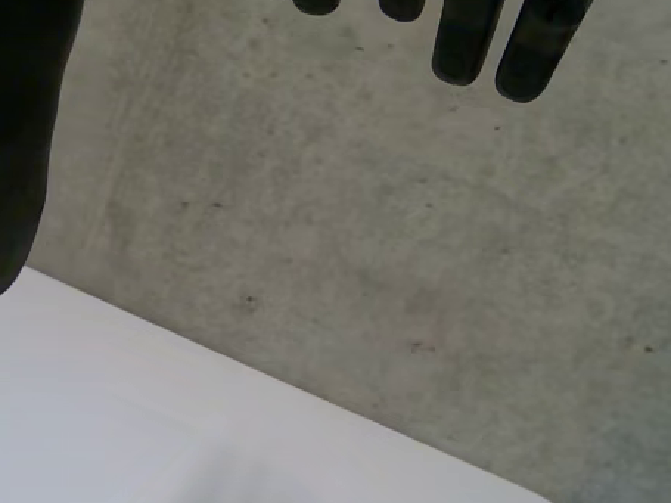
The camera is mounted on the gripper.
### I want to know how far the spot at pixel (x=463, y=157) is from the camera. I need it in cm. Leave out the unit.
64.3

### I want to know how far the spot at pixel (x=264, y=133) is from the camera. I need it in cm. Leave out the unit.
65.1

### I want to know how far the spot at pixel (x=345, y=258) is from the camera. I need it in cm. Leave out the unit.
67.5

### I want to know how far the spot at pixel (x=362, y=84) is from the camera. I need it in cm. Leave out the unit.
63.4

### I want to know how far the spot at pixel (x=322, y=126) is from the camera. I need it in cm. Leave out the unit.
64.6

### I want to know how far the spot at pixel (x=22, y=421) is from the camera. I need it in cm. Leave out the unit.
47.6

